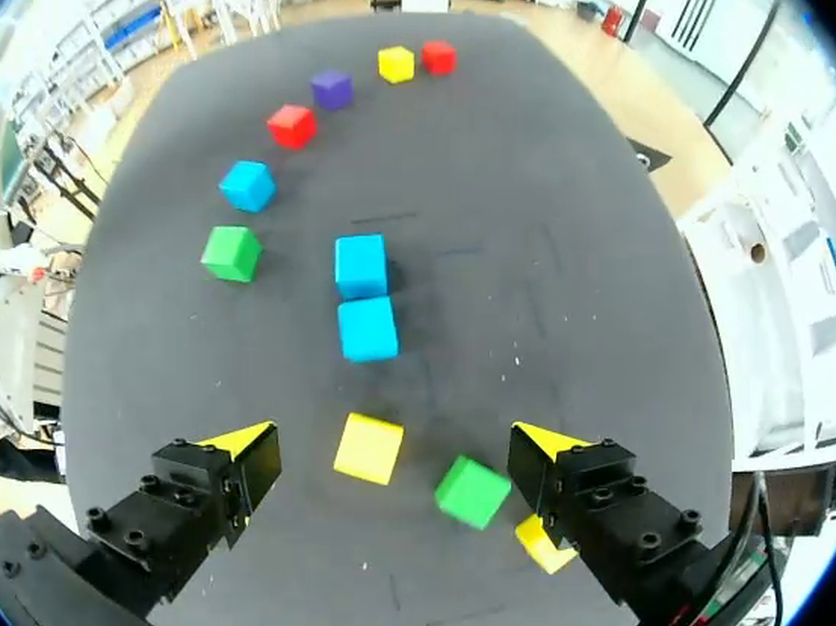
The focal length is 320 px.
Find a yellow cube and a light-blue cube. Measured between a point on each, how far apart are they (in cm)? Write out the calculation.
Yellow cube: pixel (368, 454), depth ≈ 15.4 cm
Light-blue cube: pixel (368, 327), depth ≈ 17.6 cm
Difference across the image ≈ 6.6 cm
Depth difference = 17.6 - 15.4 = 2.2 cm
Straight-line distance = √(difference across the image² + depth difference²) = √(6.6² + 2.2²) = 7.0 cm
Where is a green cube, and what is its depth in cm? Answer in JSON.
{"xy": [472, 492], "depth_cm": 14.8}
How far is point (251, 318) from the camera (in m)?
0.21
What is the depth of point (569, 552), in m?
0.13
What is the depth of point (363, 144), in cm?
25.8
